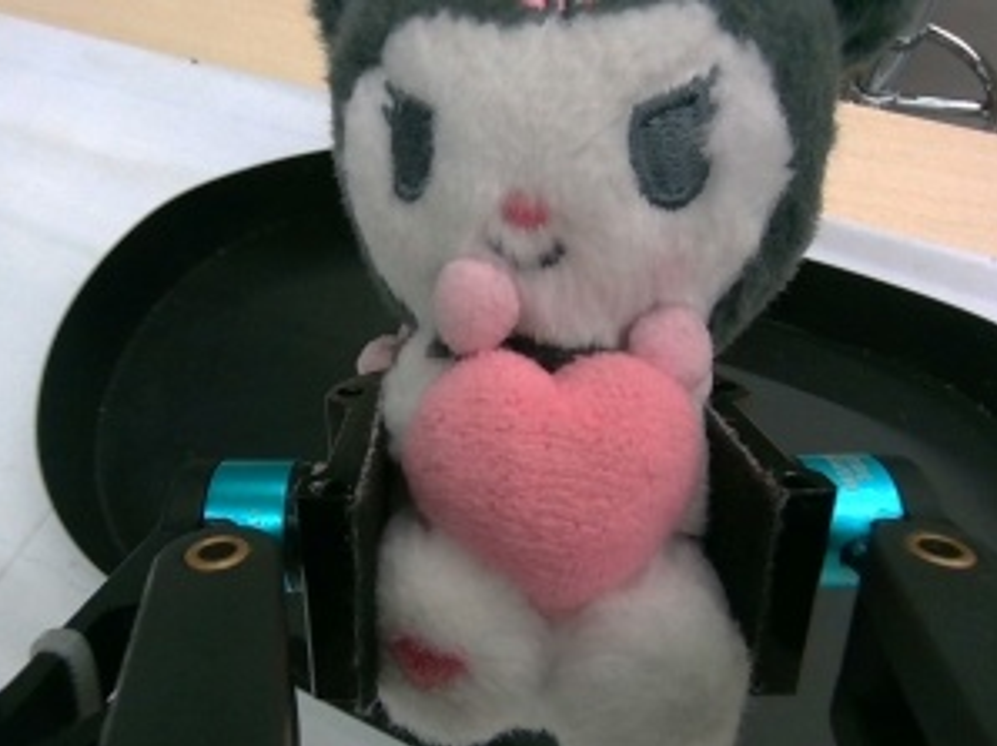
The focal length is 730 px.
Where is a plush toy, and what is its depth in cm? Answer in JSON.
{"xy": [587, 138], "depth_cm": 7.0}
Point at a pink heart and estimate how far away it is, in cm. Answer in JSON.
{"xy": [550, 459], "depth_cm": 7.3}
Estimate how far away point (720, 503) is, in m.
0.084
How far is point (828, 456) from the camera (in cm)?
8.2
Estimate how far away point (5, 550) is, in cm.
21.2
